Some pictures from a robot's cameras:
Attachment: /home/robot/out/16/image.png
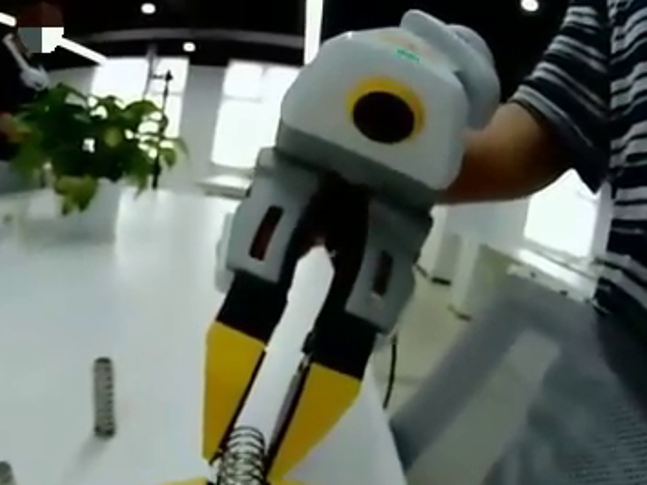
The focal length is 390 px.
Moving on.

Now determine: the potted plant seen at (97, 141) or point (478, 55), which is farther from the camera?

The potted plant seen at (97, 141), by depth.

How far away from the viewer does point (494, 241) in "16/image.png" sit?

It's about 4.086 m away.

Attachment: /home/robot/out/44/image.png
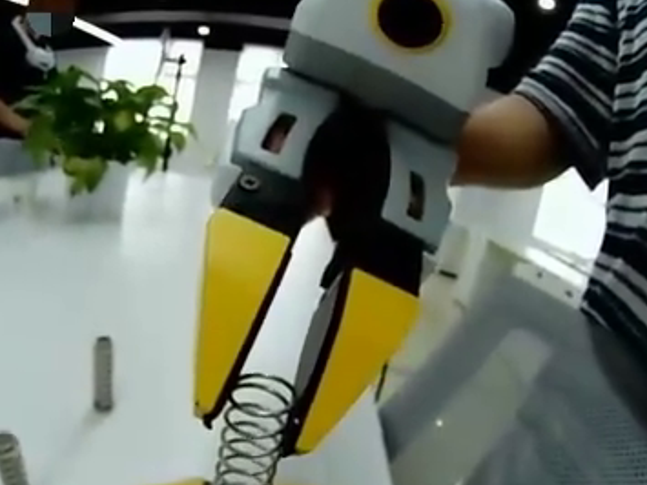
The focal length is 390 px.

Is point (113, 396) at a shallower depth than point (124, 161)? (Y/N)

Y

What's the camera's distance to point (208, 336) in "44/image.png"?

That's 0.075 m.

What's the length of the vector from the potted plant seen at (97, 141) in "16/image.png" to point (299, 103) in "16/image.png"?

It comes to 0.660 m.

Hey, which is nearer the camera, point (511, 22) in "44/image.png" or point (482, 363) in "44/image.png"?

Point (511, 22) in "44/image.png", it seems.

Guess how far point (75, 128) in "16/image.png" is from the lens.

Maybe 0.615 m.

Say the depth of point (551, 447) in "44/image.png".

The depth is 0.211 m.

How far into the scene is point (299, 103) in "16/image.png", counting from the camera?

I'd estimate 0.142 m.

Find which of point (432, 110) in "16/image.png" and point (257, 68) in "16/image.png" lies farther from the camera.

Point (257, 68) in "16/image.png" is more distant.

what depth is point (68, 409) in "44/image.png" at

Approximately 0.206 m.

